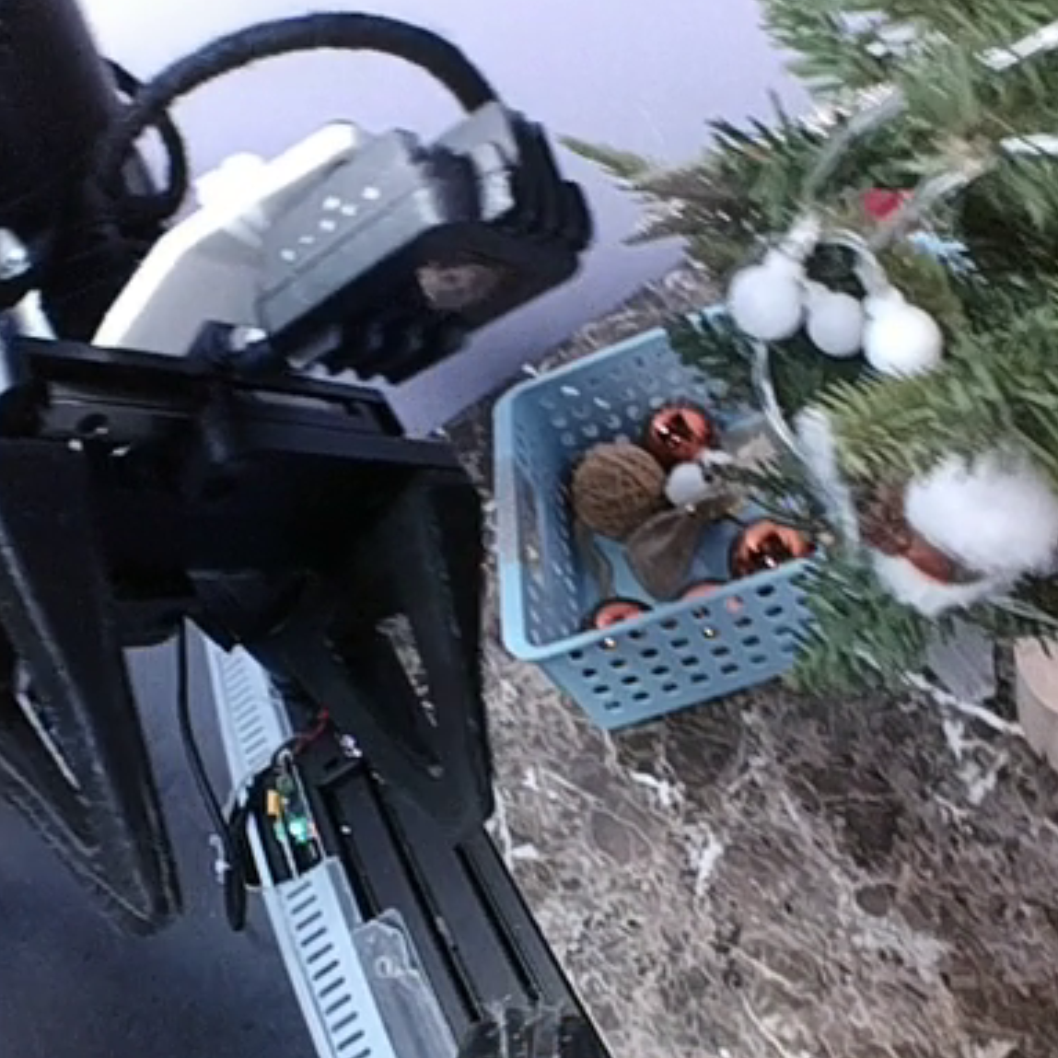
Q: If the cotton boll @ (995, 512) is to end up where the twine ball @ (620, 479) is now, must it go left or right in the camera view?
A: Left.
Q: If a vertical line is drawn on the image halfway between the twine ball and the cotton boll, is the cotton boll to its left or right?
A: Right.
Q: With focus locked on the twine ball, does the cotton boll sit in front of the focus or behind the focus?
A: In front of the focus.
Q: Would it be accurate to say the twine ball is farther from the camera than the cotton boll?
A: Yes.
